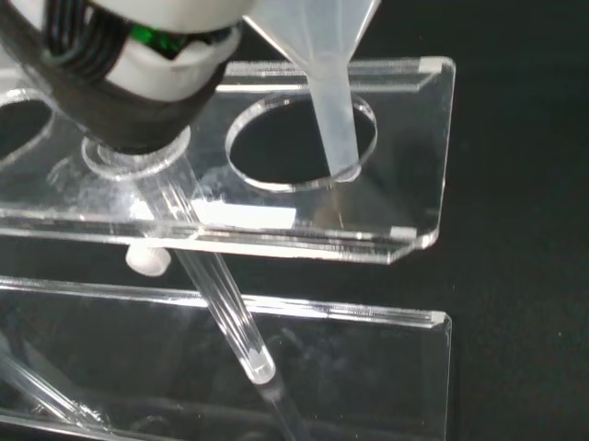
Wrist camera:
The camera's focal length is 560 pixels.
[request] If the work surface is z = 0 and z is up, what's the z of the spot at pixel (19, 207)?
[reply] 18.0 cm.
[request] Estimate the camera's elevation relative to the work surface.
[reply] 28.9 cm.
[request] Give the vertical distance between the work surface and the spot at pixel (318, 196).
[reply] 18.0 cm.
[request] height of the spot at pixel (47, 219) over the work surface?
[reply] 17.9 cm.
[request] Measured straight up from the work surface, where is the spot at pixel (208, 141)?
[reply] 18.0 cm.
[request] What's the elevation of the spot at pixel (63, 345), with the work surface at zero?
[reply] 0.0 cm.
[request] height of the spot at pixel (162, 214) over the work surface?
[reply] 17.8 cm.
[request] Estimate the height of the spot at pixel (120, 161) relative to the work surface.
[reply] 18.0 cm.
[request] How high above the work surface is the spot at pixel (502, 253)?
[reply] 0.0 cm.
